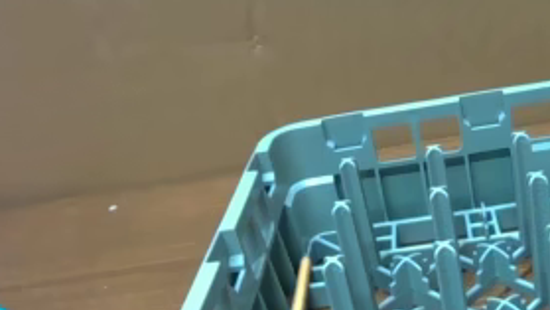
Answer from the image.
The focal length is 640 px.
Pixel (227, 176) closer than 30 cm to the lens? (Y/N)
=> N.
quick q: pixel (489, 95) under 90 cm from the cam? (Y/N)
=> Y.
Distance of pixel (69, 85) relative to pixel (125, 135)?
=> 6.9 cm.
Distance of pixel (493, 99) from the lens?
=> 41.0 cm.
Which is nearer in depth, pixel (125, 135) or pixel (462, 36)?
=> Pixel (462, 36).
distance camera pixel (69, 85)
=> 66.7 cm.
